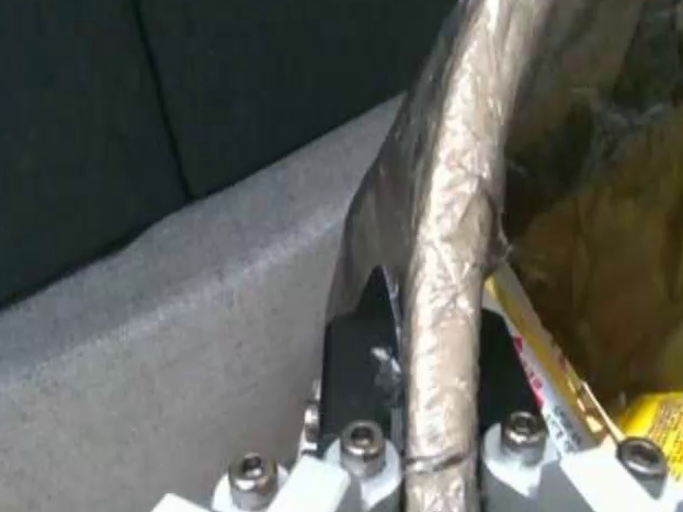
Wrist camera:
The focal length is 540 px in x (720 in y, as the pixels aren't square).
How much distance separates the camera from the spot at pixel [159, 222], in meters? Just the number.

0.333

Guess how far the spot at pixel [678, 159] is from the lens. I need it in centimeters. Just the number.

21.8

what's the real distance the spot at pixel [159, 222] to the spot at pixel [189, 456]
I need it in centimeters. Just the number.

13.4

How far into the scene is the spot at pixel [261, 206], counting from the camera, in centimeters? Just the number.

34.1

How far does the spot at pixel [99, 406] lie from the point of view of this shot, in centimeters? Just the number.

32.5

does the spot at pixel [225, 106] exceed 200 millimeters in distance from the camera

yes

